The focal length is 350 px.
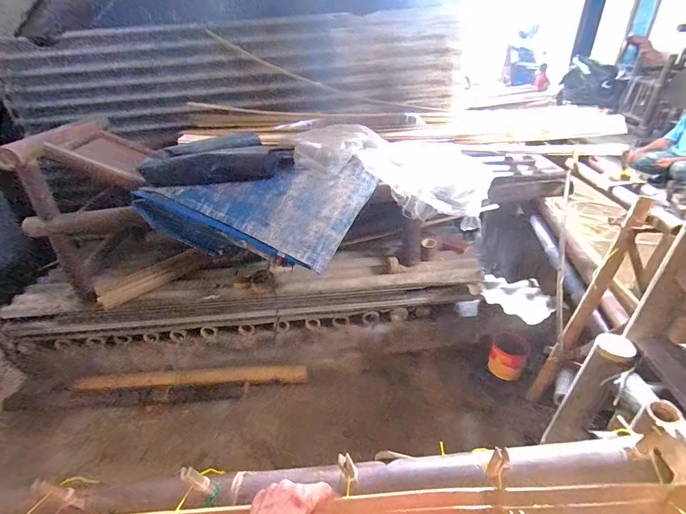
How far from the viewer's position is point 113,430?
4.739ft

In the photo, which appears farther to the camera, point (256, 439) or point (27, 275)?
point (27, 275)

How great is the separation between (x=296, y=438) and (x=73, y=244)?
4.236 ft

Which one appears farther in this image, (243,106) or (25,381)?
(243,106)

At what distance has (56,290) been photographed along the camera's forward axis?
1.639m

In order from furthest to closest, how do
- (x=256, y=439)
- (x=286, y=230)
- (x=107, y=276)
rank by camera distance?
(x=107, y=276) → (x=256, y=439) → (x=286, y=230)

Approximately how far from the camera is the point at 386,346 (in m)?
1.636

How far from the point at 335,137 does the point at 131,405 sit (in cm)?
142.6

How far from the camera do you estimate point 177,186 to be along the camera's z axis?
49.41 inches

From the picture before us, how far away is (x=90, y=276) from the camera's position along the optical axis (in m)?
1.694

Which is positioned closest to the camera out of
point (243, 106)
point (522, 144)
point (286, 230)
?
point (286, 230)

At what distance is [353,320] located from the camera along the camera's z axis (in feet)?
5.182

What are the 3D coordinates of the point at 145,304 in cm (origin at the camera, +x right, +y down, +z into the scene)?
(-84.2, 20.4, 149.8)

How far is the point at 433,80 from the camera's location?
73.98 inches

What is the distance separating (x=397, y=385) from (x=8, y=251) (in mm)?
1781

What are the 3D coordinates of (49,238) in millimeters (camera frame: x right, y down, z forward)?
(-1215, -77, 1454)

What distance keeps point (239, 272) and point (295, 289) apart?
24.8cm

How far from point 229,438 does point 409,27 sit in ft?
7.128

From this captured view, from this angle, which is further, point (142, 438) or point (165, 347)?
point (165, 347)

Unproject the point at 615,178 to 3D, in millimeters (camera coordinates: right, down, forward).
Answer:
(1045, -301, 1345)

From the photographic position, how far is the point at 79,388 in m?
1.565

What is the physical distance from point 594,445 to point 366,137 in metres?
1.164

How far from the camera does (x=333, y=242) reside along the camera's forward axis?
1266mm
